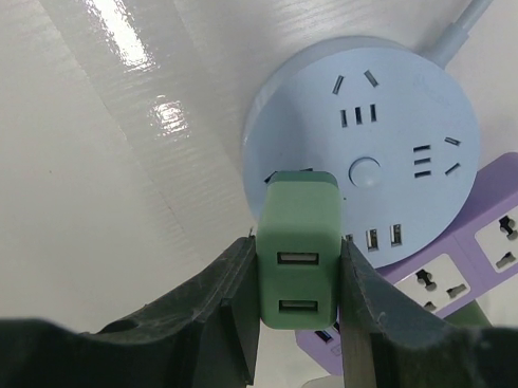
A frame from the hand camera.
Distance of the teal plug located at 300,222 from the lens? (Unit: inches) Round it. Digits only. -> 5
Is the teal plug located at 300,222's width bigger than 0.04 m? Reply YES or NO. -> NO
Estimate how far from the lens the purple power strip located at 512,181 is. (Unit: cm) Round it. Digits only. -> 21
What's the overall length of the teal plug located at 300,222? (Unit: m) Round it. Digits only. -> 0.06
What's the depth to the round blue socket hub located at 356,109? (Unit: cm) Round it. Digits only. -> 17
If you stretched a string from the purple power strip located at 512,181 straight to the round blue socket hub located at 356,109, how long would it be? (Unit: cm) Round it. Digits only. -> 9
